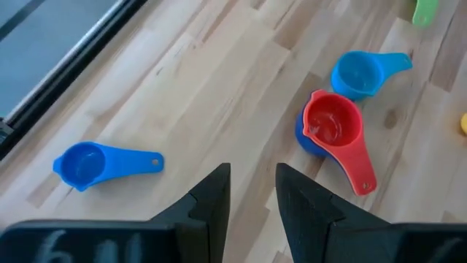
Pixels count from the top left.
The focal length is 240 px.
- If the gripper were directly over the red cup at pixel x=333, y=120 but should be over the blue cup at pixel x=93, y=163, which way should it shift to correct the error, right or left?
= left
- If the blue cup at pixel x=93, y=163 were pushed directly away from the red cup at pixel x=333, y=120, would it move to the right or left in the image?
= left
